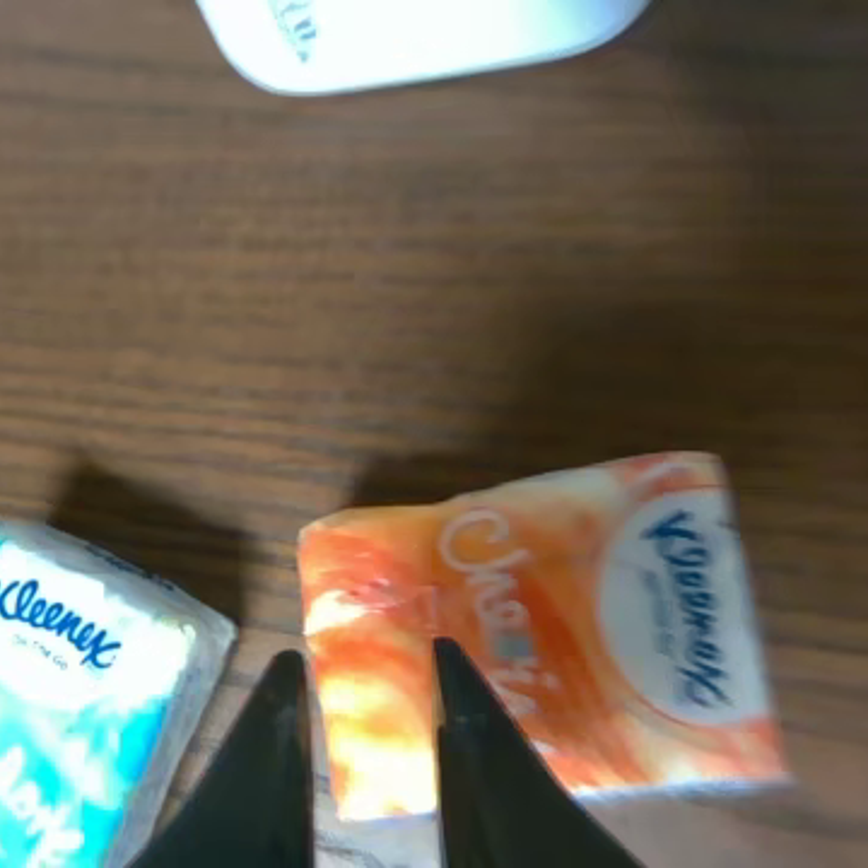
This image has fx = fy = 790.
(1) Please check if the fingers are aligned to the orange plastic-wrapped packet within 2 centimeters.
Solution: no
(2) From the tips of the fingers, how far forward along the approach axis is the orange plastic-wrapped packet? Tell me briefly.
Solution: 2.9 centimeters.
(3) How far do I need to slide sideways to line up with the teal wipes pack? Tell me briefly.
Solution: Roughly 5.0 centimeters left.
(4) If the gripper moves 2.7 centimeters in the direction it points, is it still short of the teal wipes pack, or not?
Solution: yes
